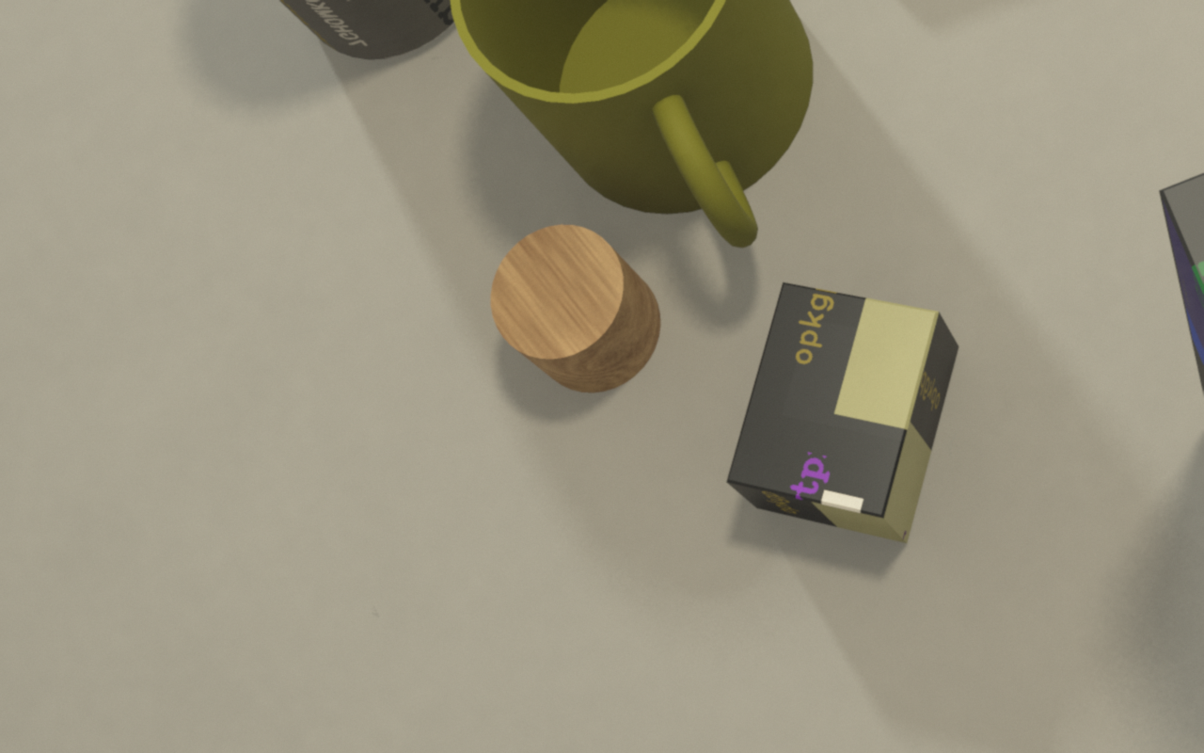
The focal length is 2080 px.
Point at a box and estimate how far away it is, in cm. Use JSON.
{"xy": [845, 411], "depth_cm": 60.1}
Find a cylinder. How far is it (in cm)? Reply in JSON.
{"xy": [576, 309], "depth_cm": 63.6}
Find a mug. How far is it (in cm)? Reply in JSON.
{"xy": [635, 121], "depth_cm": 60.8}
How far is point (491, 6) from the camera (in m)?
0.643
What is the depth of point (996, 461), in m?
0.620
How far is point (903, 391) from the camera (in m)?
0.597
